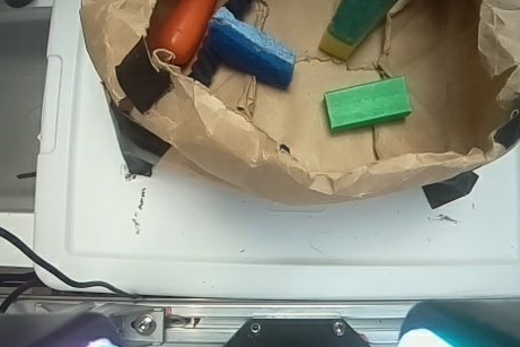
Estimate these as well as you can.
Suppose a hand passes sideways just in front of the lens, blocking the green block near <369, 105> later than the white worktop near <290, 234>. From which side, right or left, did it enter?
left
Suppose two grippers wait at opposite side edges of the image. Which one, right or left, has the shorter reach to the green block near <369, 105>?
right
